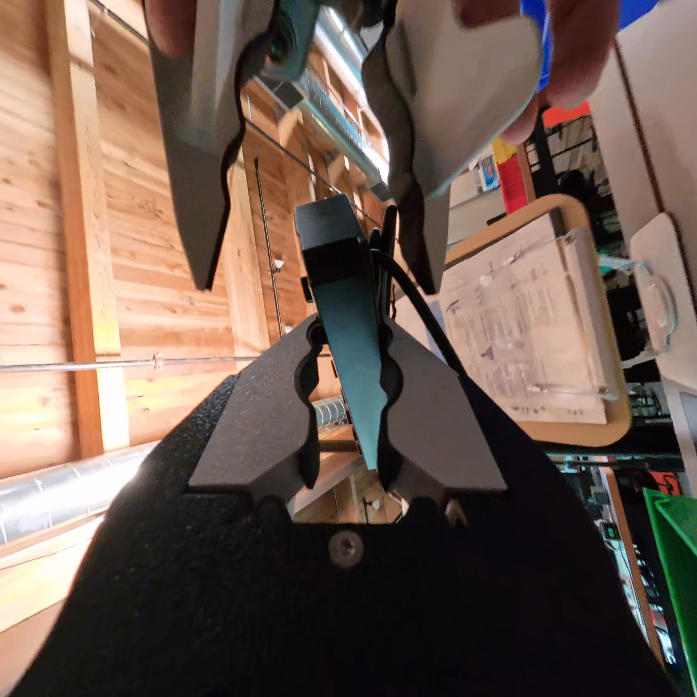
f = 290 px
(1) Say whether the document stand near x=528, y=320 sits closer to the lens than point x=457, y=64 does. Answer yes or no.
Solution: no
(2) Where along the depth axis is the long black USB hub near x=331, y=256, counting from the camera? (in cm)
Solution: roughly 9.3 cm
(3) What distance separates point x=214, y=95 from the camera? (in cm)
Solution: roughly 7.7 cm
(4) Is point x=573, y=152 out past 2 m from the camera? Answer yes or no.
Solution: yes
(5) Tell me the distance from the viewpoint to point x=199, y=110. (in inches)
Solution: roughly 3.1 in
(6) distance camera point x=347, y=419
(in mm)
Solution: roughly 3532 mm
